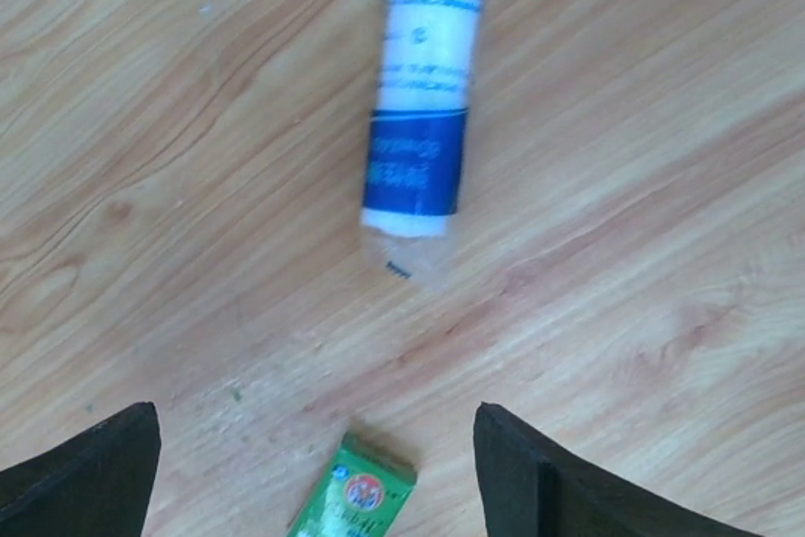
Prompt: Relative to the hand, does the bottle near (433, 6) fall on the left or right? Tell me briefly.
Response: Confirmed: right.

Prompt: how much left or right till im lined up with the small green box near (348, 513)
Tell me briefly.
Response: For the small green box: 0.9 cm to the right.

Prompt: Let me know the depth of the bottle. Tell me briefly.
Response: 20.2 cm, roughly.

